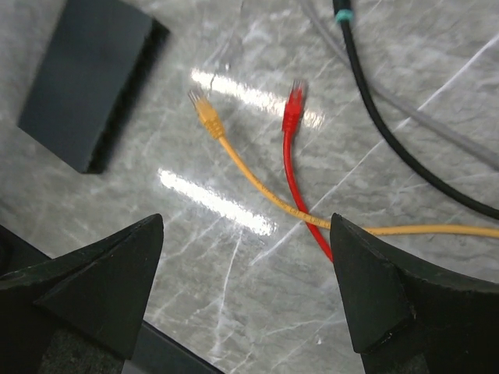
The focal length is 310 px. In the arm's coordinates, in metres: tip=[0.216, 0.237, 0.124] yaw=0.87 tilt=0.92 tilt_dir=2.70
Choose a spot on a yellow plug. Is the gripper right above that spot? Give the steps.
Yellow plug: pixel (210, 120)
Spot straight below the gripper: (288, 209)
Offset right in the picture: about -0.056 m
Offset up in the picture: about 0.069 m
Picture right, in the arm's axes = (cos(yaw), sin(yaw)) = (cos(0.87), sin(0.87)) = (0.645, 0.764)
Picture up, in the arm's axes = (-sin(yaw), cos(yaw)) = (-0.764, 0.645)
Move = offset right * picture right + offset up * picture up = -0.056 * (0.645, 0.764) + 0.069 * (-0.764, 0.645) = (-0.089, 0.002) m
New position = tip + move = (0.216, 0.237) + (-0.089, 0.002) = (0.127, 0.239) m
Distance to move = sqrt((-0.089)^2 + 0.002^2) = 0.089 m
Lined up (within 0.02 m)? 0.089 >= 0.02, so no
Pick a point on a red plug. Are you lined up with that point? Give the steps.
Red plug: pixel (293, 109)
Spot straight below the gripper: (288, 209)
Offset right in the picture: about 0.004 m
Offset up in the picture: about 0.079 m
Picture right, in the arm's axes = (cos(yaw), sin(yaw)) = (cos(0.87), sin(0.87)) = (0.645, 0.764)
Picture up, in the arm's axes = (-sin(yaw), cos(yaw)) = (-0.764, 0.645)
Move = offset right * picture right + offset up * picture up = 0.004 * (0.645, 0.764) + 0.079 * (-0.764, 0.645) = (-0.058, 0.054) m
New position = tip + move = (0.216, 0.237) + (-0.058, 0.054) = (0.158, 0.291) m
Distance to move = sqrt((-0.058)^2 + 0.054^2) = 0.079 m
Lined up (within 0.02 m)? 0.079 >= 0.02, so no
